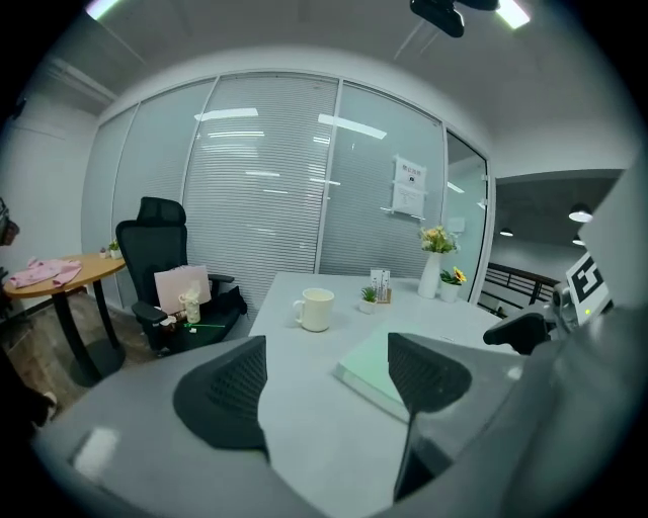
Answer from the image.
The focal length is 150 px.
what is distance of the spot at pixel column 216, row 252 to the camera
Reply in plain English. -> Estimated at 0.951 meters.
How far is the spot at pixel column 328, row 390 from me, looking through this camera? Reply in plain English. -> That's 0.204 meters.
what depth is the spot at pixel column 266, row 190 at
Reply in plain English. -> Maybe 0.927 meters.
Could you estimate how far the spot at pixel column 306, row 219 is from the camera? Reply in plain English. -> Estimated at 1.006 meters.
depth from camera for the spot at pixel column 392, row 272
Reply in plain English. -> The depth is 1.192 meters.
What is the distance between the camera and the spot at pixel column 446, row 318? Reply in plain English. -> Close to 0.466 meters.
